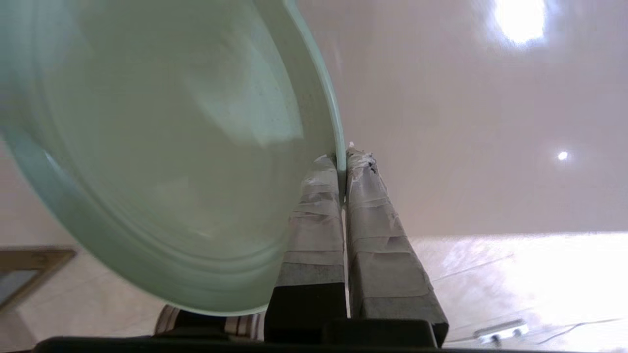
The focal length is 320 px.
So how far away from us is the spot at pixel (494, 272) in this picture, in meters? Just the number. 1.33
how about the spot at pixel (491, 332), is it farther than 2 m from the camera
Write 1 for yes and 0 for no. 0
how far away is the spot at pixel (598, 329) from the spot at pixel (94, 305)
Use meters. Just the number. 2.47
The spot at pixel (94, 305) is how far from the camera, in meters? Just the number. 1.62
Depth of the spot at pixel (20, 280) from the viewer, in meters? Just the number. 1.39
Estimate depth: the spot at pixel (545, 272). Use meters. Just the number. 1.32
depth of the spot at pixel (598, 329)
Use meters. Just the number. 1.45
